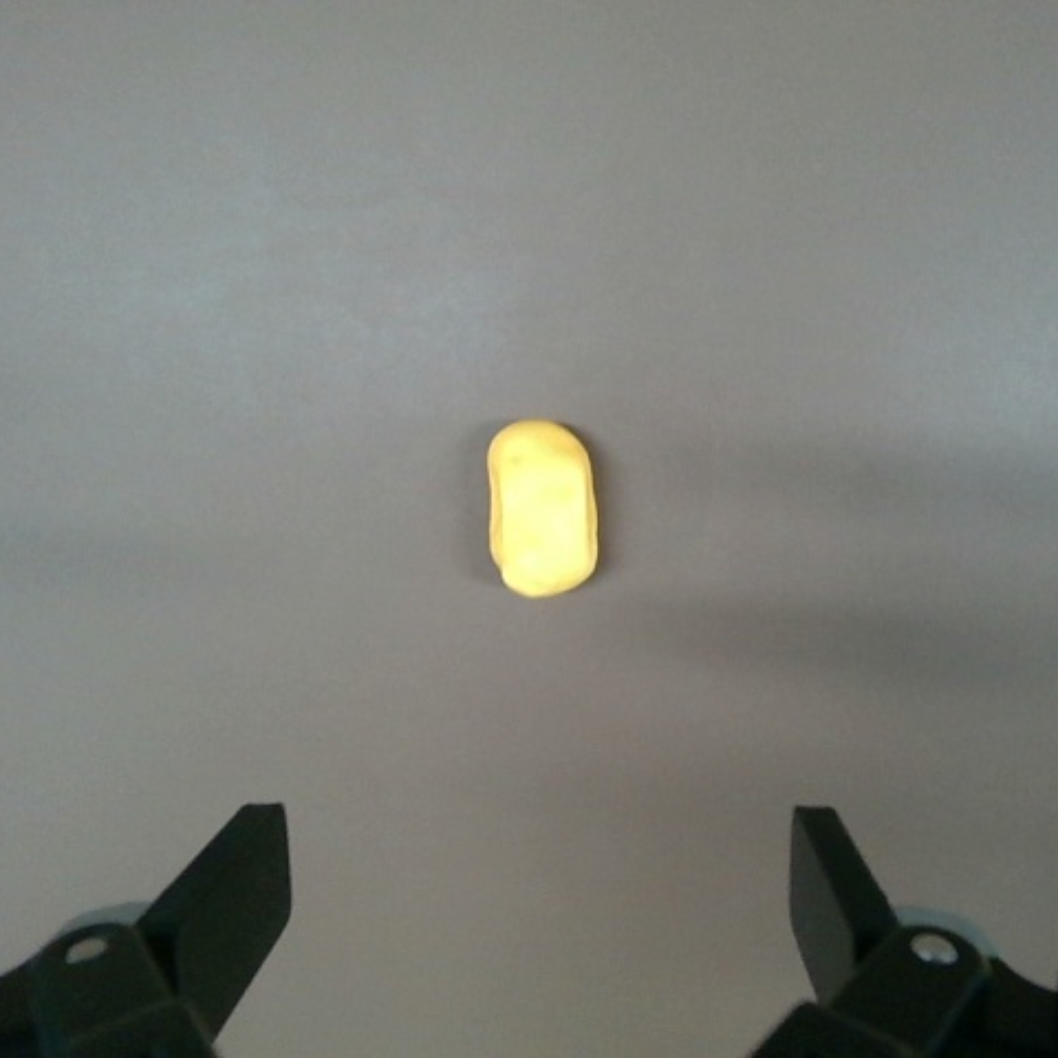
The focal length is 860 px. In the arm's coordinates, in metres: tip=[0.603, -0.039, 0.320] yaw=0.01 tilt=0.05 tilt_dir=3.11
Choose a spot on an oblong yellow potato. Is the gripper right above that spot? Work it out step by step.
Oblong yellow potato: pixel (536, 461)
Going straight down, the gripper lands at: (607, 601)
Error right in the image ≈ -0.030 m
Error up in the image ≈ 0.078 m
Image right, in the arm's axes = (cos(yaw), sin(yaw)) = (cos(0.01), sin(0.01)) = (1.000, 0.010)
Image up, in the arm's axes = (-sin(yaw), cos(yaw)) = (-0.010, 1.000)
Move = error right · image right + error up · image up = -0.030 · (1.000, 0.010) + 0.078 · (-0.010, 1.000) = (-0.031, 0.078) m
Goal = tip + move = (0.603, -0.039) + (-0.031, 0.078) = (0.572, 0.039) m
Distance to move = √((-0.031)² + 0.078²) = 0.084 m
Lined up (within 0.02 m)? 0.084 ≥ 0.02, so no
